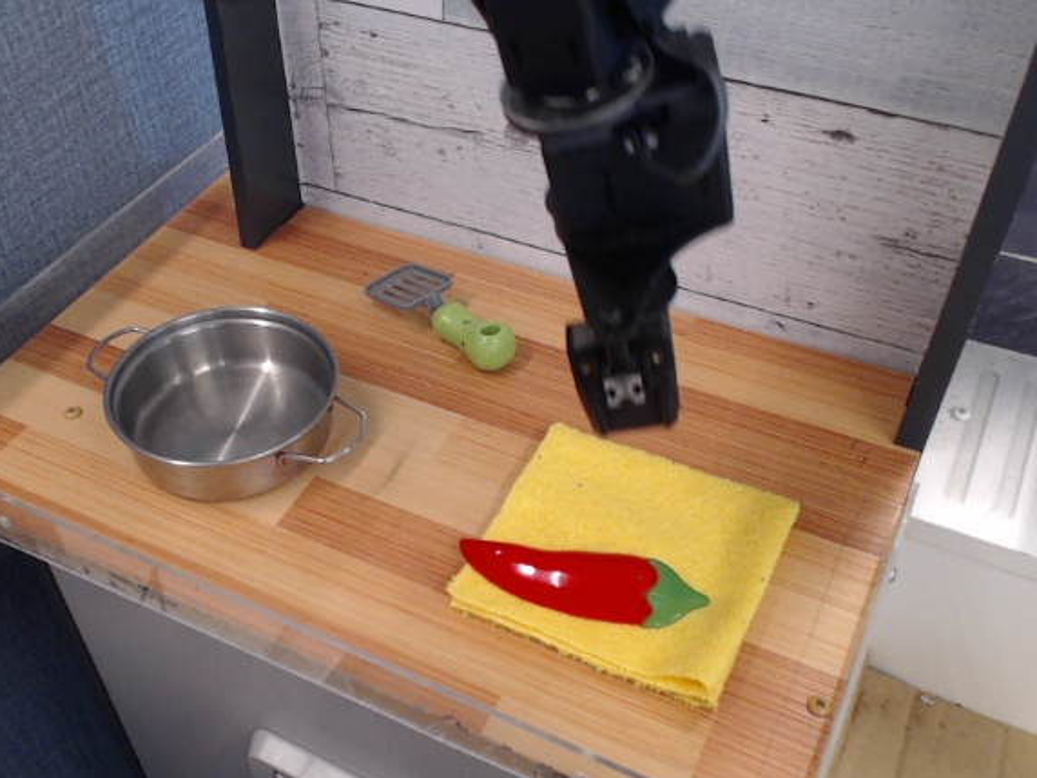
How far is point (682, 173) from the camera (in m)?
0.29
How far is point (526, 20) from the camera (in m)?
0.26
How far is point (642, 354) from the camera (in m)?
0.31
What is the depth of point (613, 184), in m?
0.29
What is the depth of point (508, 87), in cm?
28.7
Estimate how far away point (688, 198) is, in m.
0.30
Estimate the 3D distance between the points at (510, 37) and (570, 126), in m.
0.03
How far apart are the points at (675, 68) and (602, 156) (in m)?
0.03
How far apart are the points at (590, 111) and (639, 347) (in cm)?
6.6
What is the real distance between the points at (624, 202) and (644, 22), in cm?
5.0
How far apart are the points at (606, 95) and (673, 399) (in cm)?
9.3
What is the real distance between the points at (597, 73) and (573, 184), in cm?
3.4
